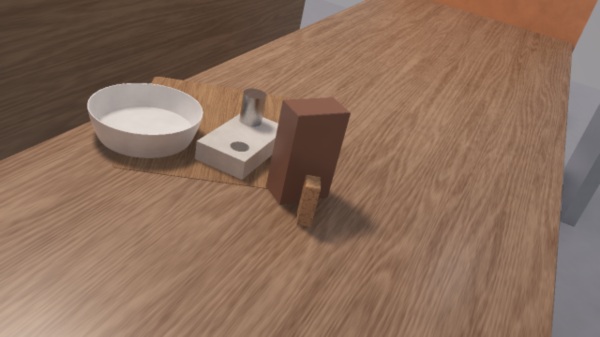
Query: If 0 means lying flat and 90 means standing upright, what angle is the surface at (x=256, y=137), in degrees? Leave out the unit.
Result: 0
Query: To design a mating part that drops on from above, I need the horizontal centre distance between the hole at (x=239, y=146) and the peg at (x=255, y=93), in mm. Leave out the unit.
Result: 75
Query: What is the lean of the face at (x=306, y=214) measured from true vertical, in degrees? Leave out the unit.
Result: 0
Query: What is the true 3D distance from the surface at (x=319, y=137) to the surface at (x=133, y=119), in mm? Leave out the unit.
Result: 276
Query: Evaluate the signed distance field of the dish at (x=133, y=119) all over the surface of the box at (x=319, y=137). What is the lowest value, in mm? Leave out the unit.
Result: 113
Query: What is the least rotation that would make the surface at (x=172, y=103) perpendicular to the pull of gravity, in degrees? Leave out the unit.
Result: 73
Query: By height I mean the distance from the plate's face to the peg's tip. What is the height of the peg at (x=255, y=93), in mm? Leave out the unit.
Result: 43
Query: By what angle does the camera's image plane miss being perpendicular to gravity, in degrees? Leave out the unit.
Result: 59
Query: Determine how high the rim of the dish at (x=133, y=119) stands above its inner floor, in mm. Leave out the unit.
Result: 32
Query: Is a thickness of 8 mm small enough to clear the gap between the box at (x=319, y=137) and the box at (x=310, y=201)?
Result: yes
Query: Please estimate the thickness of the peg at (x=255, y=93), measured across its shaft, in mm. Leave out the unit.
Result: 32
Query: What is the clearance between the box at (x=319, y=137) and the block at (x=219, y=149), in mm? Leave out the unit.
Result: 31
